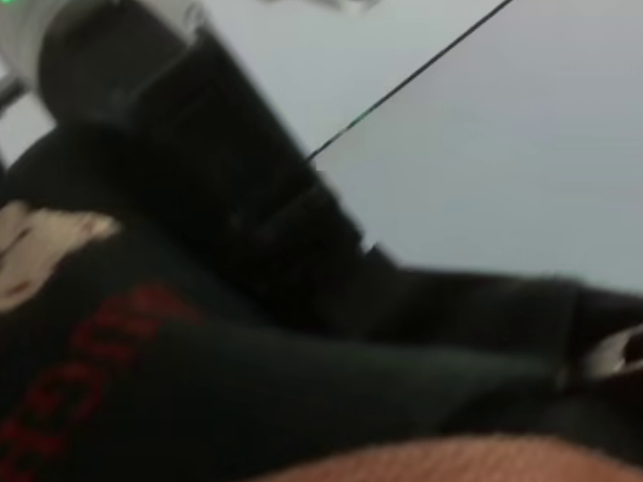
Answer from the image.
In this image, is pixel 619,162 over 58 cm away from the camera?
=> yes
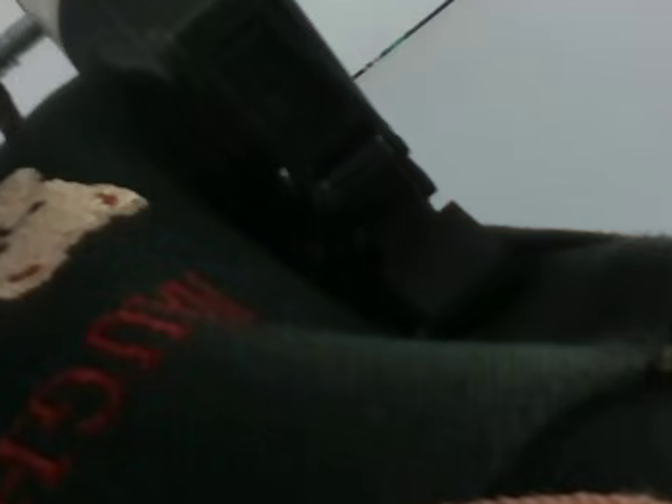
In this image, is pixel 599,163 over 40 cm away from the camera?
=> yes
